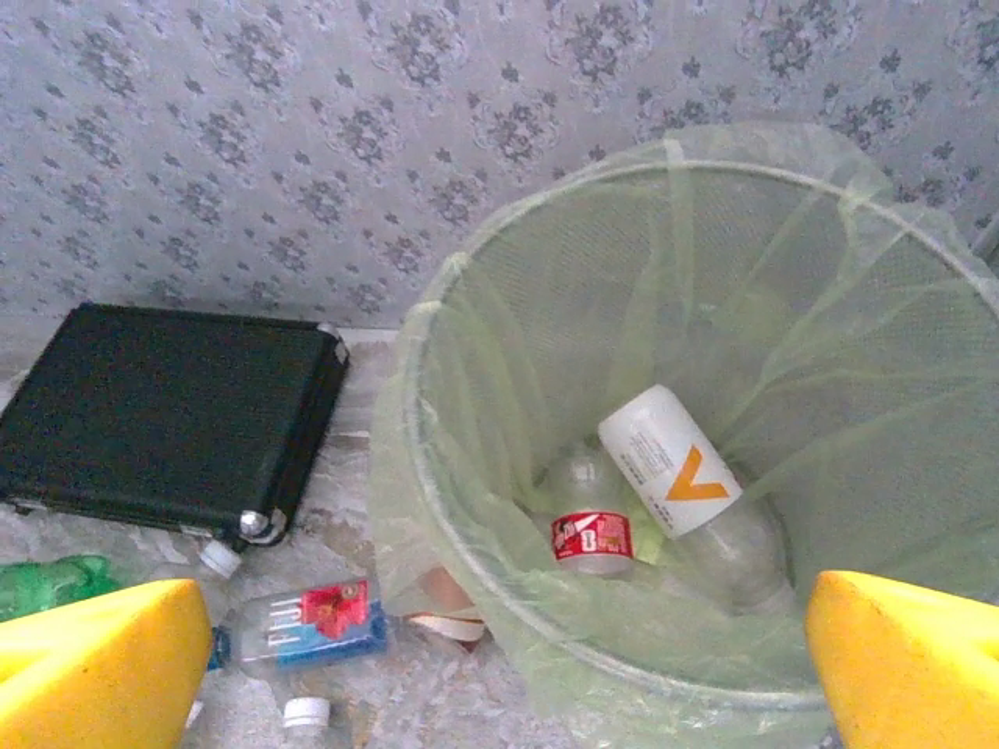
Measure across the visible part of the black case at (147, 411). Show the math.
True size ≈ 29.4 cm
Edge pixels: (21, 390), (320, 442)
Size in the image = √((320 - 21)² + (442 - 390)²) = 303 px
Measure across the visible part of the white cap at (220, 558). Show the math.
True size ≈ 3.2 cm
Edge pixels: (204, 546), (235, 570)
Size in the image = √((235 - 204)² + (570 - 546)²) = 39 px
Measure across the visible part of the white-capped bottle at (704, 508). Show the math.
True size ≈ 6.3 cm
Edge pixels: (667, 534), (739, 484)
Size in the image = √((739 - 667)² + (534 - 484)²) = 88 px
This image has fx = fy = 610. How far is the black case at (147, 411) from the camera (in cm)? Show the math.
Depth = focal length × true size / size in the image = 610 × 29.4 / 303 = 59.2 cm
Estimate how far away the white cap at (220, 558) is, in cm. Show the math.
Depth = focal length × true size / size in the image = 610 × 3.2 / 39 = 50.1 cm
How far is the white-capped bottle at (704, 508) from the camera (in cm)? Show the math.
Depth = focal length × true size / size in the image = 610 × 6.3 / 88 = 43.7 cm
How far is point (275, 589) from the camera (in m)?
0.51
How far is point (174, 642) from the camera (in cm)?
8.5
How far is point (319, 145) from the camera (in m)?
0.47
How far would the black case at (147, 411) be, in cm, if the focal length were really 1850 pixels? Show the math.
Depth = focal length × true size / size in the image = 1850 × 29.4 / 303 = 179.5 cm
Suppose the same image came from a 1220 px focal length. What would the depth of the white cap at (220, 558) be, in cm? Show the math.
Depth = focal length × true size / size in the image = 1220 × 3.2 / 39 = 100.1 cm
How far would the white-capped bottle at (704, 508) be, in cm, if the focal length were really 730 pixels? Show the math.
Depth = focal length × true size / size in the image = 730 × 6.3 / 88 = 52.3 cm
